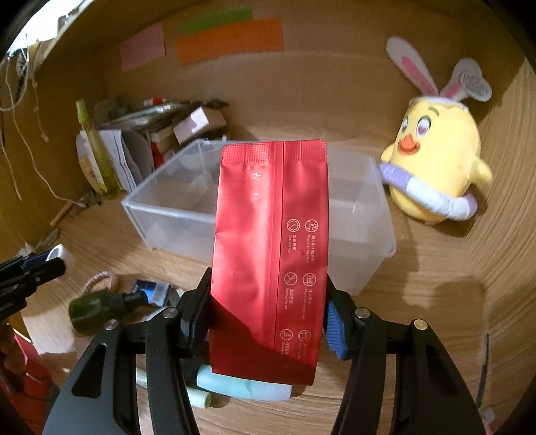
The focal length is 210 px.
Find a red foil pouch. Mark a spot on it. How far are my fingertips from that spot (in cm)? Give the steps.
Where the fingertips would meet: at (266, 278), depth ≈ 12.9 cm
Red foil pouch: at (271, 254), depth ≈ 9.0 cm
Forward = object depth - fingertip depth = 9.0 - 12.9 = -3.9 cm
Right of the fingertips ≈ 0.2 cm
Down from the fingertips ≈ -2.2 cm
Total distance = √(forward² + right² + down²) = √((-3.9)² + 0.2² + (-2.2)²) = 4.5 cm
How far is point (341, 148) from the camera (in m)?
0.34
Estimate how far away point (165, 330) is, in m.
0.06
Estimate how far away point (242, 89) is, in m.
0.32
